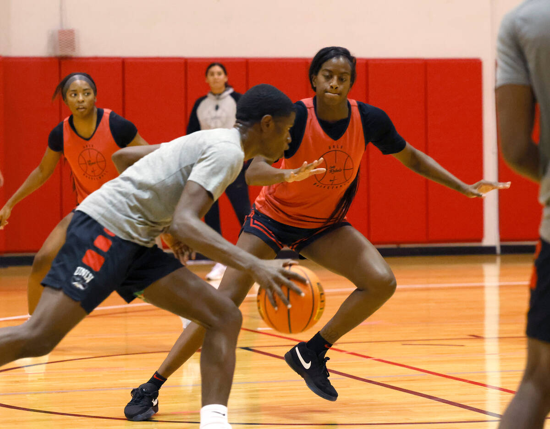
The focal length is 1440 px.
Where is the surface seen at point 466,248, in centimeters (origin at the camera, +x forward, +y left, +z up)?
(2040, -270, -49)

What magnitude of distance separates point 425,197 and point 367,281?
509 inches

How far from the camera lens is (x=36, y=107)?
18.2 metres

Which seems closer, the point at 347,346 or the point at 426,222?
the point at 347,346

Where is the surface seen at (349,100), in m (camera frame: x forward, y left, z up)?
(7.44, -0.38, 0.59)

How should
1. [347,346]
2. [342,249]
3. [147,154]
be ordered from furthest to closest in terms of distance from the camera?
[347,346], [342,249], [147,154]

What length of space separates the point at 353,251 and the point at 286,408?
0.82 m

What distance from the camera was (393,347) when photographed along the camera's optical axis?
961cm

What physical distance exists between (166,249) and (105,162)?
8219 millimetres

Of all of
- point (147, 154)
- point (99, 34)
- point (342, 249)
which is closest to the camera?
point (147, 154)

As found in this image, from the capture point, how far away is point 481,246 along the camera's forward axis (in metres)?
20.4

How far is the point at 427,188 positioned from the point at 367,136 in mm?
12520

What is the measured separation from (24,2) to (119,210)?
1331 cm

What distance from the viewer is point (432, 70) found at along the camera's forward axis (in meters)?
19.6

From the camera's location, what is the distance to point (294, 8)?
1933 cm

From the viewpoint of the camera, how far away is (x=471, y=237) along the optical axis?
20.1 meters

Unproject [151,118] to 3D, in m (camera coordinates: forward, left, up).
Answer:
(18.59, 1.58, 1.23)

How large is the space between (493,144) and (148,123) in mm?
4990

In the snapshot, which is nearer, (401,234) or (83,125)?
(83,125)

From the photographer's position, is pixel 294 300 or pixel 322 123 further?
pixel 322 123

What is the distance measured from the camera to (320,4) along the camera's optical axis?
1945 centimetres

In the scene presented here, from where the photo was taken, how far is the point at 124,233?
17.5 ft

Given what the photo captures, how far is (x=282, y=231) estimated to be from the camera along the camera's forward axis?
7.21m
